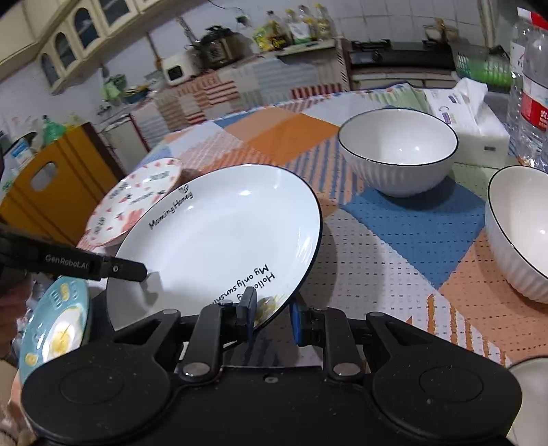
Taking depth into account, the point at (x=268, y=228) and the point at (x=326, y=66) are 1.117 m apart.
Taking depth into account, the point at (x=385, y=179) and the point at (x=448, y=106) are 0.166 m apart.
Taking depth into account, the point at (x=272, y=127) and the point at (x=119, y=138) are 1.665 m apart.
